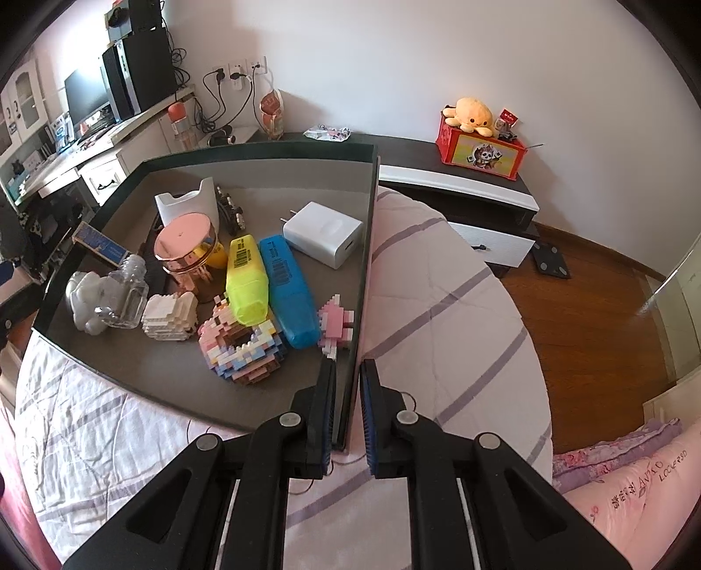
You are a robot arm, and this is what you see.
the white charger located at 317,230 grip opening = 54 mm.
